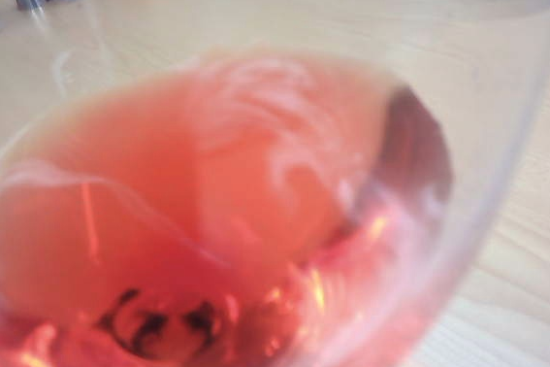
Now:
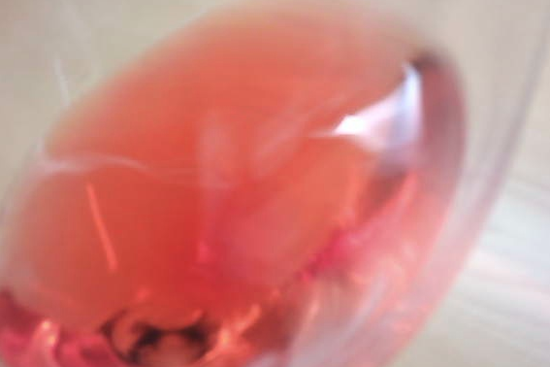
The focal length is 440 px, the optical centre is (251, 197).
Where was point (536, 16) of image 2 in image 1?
out of view
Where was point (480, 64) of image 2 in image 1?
out of view
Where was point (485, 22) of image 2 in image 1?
out of view
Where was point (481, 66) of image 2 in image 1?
out of view
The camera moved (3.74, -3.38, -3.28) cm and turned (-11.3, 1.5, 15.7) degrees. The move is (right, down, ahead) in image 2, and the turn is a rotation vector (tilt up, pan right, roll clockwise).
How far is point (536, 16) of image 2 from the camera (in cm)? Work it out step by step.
Same point in image 1: out of view, so can't triangulate
Depth by eye ~ 28.5 cm
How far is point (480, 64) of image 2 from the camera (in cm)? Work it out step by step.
Same point in image 1: out of view, so can't triangulate
Depth by eye ~ 27.7 cm
